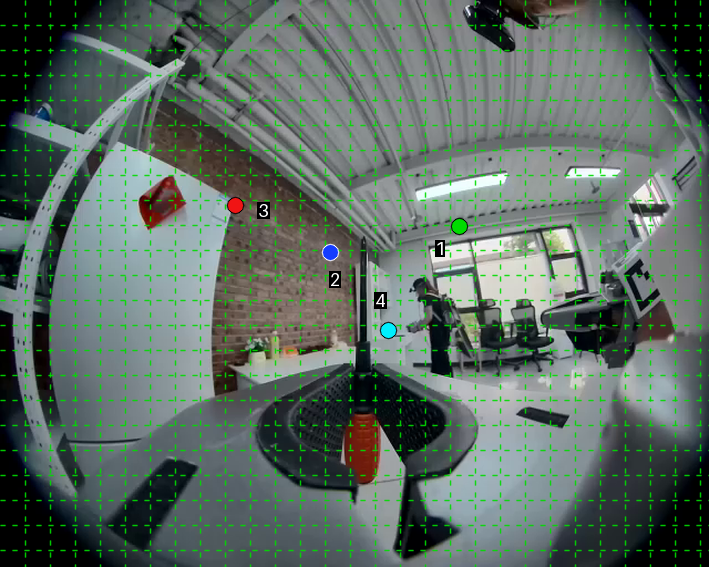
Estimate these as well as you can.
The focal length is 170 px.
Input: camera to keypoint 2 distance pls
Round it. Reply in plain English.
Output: 7 ft from the camera.
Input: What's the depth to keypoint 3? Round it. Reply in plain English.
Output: It's about 4 ft away.
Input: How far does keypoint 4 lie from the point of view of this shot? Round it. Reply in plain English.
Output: Keypoint 4 sits about 11 ft away.
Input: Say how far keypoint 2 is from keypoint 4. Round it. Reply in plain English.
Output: It's about 6 ft.
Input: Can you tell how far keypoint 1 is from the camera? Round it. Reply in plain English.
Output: The camera is 10 ft from keypoint 1.
